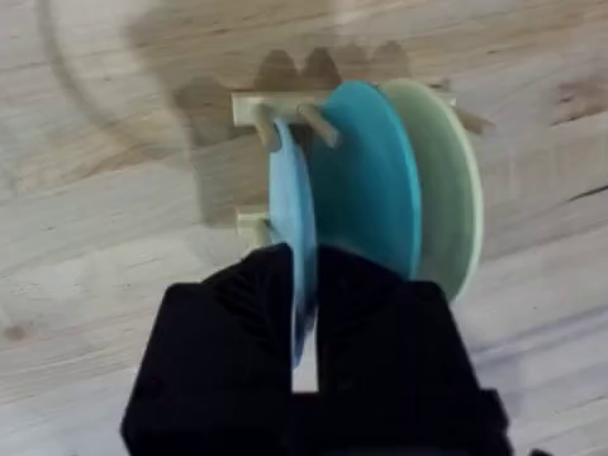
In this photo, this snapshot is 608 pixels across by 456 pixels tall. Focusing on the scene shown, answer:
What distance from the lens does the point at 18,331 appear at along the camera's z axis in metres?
0.290

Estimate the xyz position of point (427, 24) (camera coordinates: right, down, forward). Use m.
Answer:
(0.068, -0.113, 0.255)

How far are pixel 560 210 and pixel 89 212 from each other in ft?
1.028

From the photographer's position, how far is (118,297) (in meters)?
0.293

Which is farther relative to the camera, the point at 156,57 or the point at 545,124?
the point at 545,124

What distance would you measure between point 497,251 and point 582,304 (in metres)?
0.106

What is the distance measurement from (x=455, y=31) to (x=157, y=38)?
0.162 metres

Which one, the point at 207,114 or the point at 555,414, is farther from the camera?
the point at 555,414

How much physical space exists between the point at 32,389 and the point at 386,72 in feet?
1.008

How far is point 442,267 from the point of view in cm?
20.1

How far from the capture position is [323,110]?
0.236 metres

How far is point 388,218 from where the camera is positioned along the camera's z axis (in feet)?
0.656

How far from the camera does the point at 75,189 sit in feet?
0.846

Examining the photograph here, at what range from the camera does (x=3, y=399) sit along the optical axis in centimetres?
31.0

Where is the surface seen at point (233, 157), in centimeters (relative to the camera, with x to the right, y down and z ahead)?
(-4.1, -4.1, 26.7)

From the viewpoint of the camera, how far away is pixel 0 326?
28.6cm

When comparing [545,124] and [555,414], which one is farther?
[555,414]
